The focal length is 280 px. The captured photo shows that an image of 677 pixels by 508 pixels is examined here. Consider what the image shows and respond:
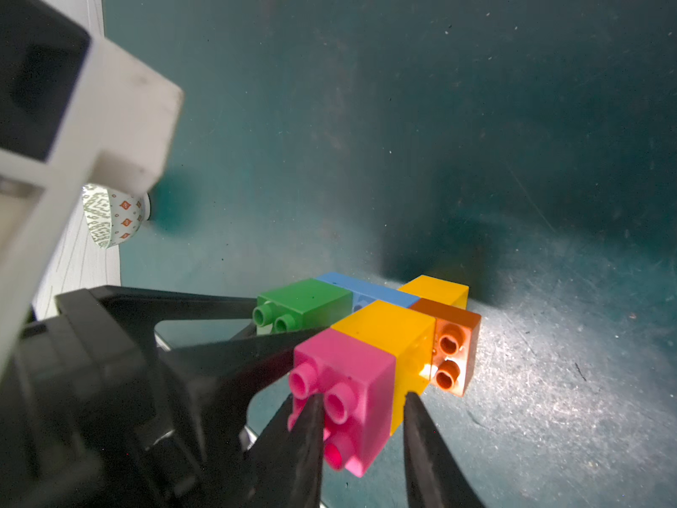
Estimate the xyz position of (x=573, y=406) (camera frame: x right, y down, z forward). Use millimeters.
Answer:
(126, 76, 146)

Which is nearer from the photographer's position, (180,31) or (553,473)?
(553,473)

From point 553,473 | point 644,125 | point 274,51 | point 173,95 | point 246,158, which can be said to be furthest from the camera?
point 246,158

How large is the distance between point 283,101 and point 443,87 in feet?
0.452

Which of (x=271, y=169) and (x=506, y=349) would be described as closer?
(x=506, y=349)

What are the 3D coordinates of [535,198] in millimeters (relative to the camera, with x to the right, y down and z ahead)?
(104, -27, 144)

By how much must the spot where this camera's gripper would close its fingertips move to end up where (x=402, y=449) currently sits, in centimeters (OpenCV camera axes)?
(4.3, 9.0, 12.2)

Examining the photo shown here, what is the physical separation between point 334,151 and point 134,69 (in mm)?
157

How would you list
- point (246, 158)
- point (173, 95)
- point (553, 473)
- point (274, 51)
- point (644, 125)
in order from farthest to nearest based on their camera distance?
point (246, 158), point (274, 51), point (553, 473), point (644, 125), point (173, 95)

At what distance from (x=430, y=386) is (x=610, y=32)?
20.3cm

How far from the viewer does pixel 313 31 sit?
21.8cm

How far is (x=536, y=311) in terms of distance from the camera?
0.494ft

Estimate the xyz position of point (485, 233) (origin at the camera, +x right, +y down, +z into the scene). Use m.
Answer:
(0.086, -0.012, 0.161)

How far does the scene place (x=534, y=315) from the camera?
0.151m

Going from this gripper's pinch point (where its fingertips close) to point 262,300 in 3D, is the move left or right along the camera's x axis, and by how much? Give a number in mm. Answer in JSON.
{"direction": "left", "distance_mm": 45}

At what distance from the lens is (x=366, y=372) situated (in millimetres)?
89

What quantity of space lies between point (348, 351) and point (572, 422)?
142 mm

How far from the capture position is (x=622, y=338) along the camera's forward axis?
0.426ft

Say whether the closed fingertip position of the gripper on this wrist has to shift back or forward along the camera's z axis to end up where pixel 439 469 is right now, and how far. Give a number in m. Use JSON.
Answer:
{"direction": "back", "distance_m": 0.032}

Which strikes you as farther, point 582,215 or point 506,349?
point 506,349

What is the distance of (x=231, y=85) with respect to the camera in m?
0.285

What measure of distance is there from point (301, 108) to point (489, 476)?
281 mm

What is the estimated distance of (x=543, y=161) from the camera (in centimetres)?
14.0

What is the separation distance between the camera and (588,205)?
0.131m

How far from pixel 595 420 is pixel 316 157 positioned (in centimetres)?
23.3

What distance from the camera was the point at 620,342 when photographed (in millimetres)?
131

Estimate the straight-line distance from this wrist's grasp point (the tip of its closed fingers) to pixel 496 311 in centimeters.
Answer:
11.1
